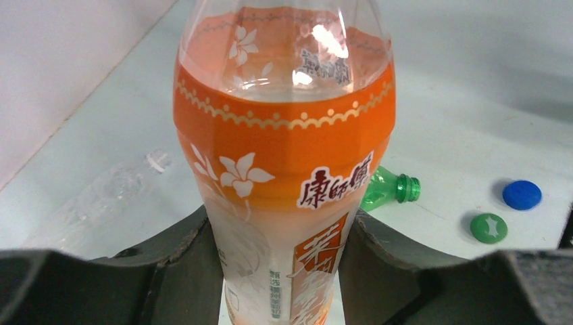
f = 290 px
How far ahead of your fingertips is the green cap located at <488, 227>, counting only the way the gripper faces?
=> The green cap located at <488, 227>: 51 mm.
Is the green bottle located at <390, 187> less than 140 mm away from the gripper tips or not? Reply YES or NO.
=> NO.
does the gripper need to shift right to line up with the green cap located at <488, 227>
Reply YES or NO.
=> YES.
